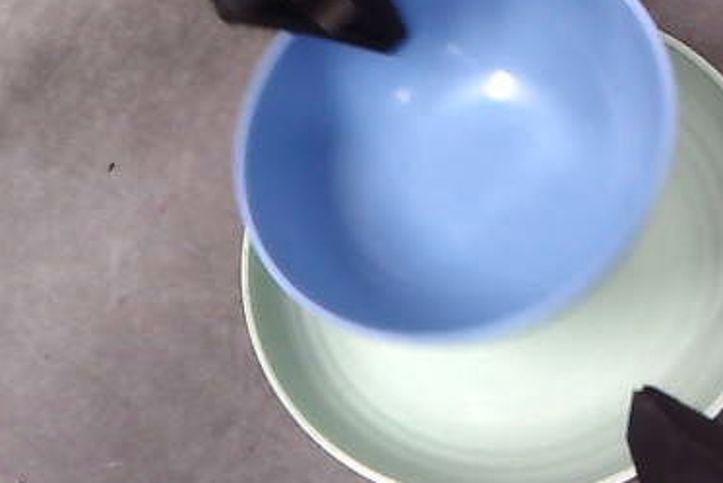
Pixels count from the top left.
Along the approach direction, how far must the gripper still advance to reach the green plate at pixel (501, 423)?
approx. 16cm
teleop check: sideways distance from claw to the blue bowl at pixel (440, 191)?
5cm to the right
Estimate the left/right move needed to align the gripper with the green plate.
7cm to the right
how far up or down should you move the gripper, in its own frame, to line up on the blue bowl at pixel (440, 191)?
4cm down
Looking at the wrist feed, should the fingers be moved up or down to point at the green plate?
down
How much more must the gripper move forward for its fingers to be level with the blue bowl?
approx. 20cm
